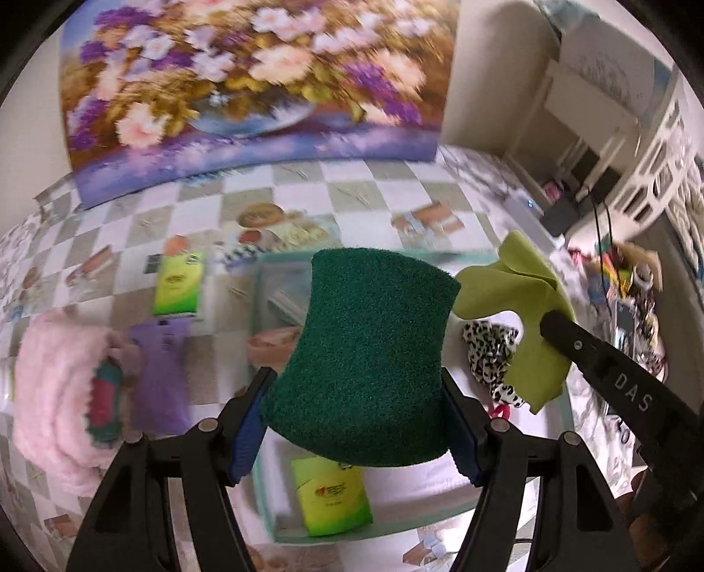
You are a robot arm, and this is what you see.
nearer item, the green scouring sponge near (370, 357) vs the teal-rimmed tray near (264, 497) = green scouring sponge
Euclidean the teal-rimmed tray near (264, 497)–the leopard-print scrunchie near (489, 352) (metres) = 0.216
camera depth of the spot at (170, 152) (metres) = 0.267
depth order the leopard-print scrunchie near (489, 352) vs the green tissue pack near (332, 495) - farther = leopard-print scrunchie
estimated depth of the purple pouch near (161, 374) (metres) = 0.170
